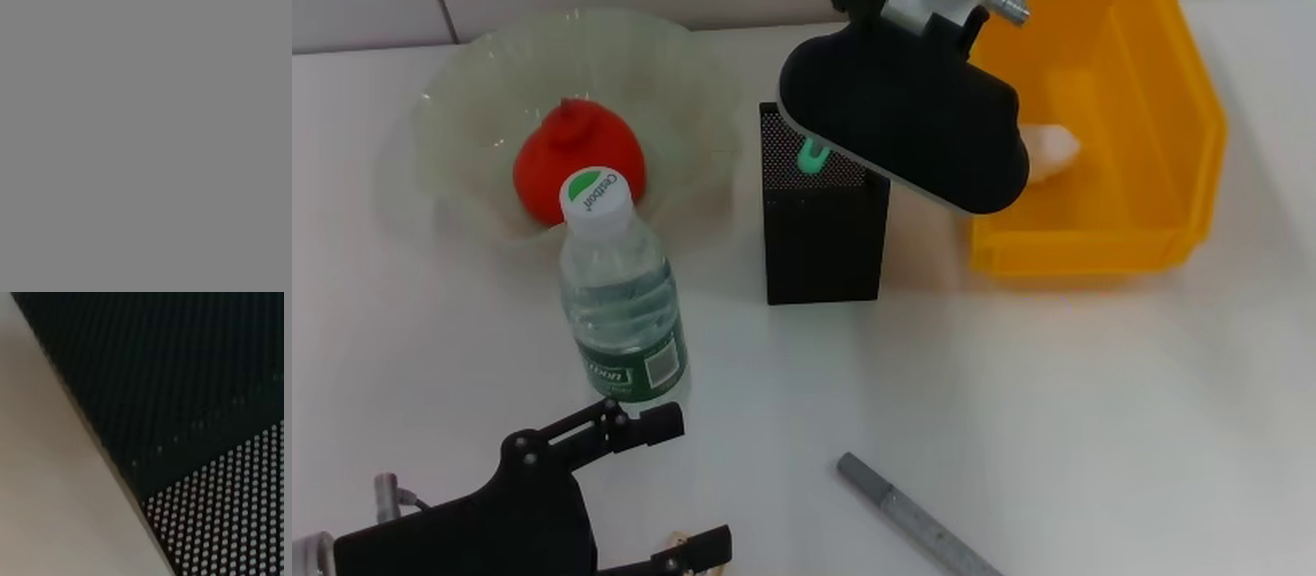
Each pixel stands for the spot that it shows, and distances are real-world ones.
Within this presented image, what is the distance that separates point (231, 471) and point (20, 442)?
2.80 inches

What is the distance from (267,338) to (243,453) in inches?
3.10

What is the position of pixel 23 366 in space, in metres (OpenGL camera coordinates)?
(-0.037, 0.021, -0.253)

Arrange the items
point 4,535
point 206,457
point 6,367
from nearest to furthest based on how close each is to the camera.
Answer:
1. point 206,457
2. point 6,367
3. point 4,535

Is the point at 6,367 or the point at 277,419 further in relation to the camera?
the point at 6,367

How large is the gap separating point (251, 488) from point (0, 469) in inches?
3.35

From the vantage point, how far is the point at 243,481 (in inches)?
9.44

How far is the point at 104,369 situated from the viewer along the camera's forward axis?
190 mm

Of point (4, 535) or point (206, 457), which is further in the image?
point (4, 535)

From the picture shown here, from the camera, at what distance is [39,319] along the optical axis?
219mm

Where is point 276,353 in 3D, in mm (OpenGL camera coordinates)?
(28, 17, -169)

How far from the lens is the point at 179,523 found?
235 millimetres

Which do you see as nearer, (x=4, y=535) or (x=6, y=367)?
(x=6, y=367)

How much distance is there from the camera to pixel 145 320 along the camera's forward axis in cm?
19.8

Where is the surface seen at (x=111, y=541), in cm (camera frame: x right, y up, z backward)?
(-1.1, -4.0, -30.4)

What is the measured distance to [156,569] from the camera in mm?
319

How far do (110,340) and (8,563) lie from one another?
0.123 m

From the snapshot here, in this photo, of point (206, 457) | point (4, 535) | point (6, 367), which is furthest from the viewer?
point (4, 535)

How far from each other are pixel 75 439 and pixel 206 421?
0.118 metres

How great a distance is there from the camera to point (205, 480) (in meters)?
0.245

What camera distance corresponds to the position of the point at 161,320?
0.195 meters

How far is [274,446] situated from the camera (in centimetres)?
24.6
